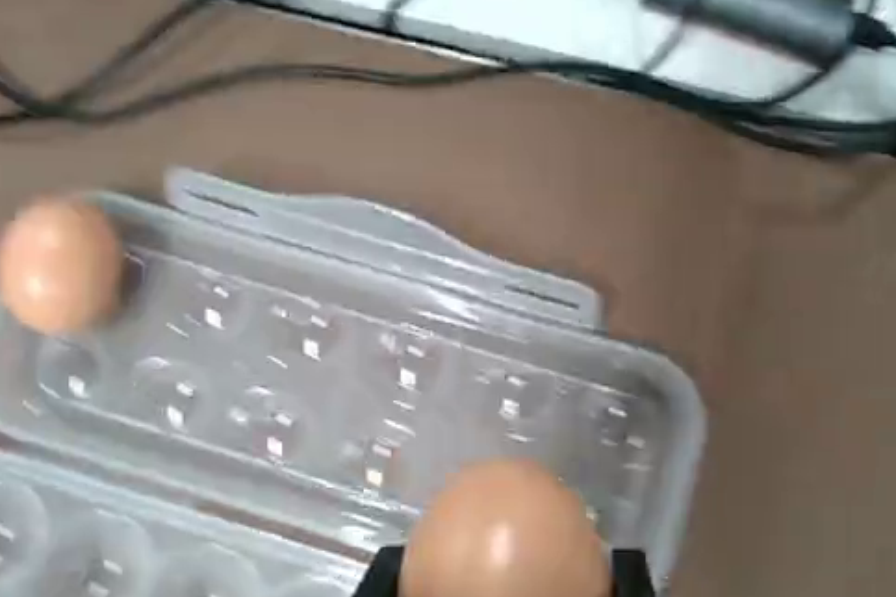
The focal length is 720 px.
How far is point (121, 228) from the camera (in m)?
0.32
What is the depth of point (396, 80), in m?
0.34
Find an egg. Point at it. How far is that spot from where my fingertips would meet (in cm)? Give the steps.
Where the fingertips would meet: at (514, 583), depth ≈ 15.6 cm
Egg: at (60, 254), depth ≈ 28.8 cm
Forward = object depth − fingertip depth = 28.8 − 15.6 = 13.2 cm
Right of the fingertips ≈ -19.1 cm
Down from the fingertips ≈ -8.9 cm
Total distance = √(forward² + right² + down²) = √(13.2² + (-19.1)² + (-8.9)²) = 24.9 cm
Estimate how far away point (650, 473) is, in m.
0.31
